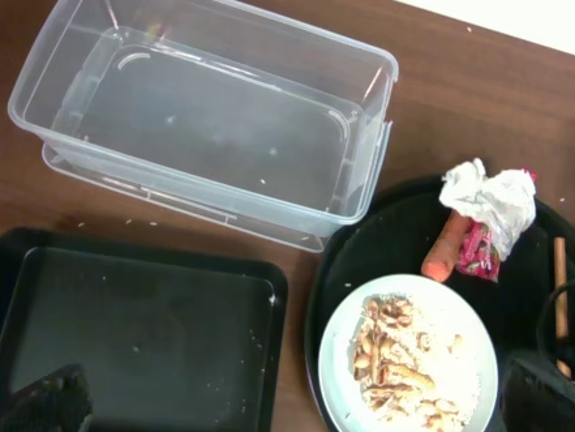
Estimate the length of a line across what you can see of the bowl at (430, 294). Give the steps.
True size: about 18.8 cm
Edge pixels: (318, 371), (497, 371)
Apparent size = 497 - 318 = 179 px
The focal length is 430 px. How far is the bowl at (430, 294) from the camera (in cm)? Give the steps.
Distance from the camera = focal length * true size / apparent size = 430 * 18.8 / 179 = 45.2 cm
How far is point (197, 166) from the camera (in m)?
0.466
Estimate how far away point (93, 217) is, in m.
0.436
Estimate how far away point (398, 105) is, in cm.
52.9
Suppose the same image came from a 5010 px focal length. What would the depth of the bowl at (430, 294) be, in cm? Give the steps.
Distance from the camera = focal length * true size / apparent size = 5010 * 18.8 / 179 = 526.2 cm
